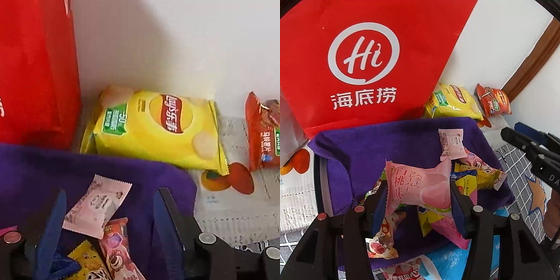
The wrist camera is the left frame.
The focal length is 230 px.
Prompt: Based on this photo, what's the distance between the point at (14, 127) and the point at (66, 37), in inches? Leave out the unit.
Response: 4.6

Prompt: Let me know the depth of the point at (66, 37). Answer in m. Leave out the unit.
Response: 0.225

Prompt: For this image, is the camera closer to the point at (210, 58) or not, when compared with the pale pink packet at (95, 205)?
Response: no

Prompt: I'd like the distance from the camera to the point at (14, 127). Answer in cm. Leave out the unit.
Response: 23.9

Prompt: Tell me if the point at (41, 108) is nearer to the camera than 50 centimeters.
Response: yes

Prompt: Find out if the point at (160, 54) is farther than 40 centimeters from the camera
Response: no

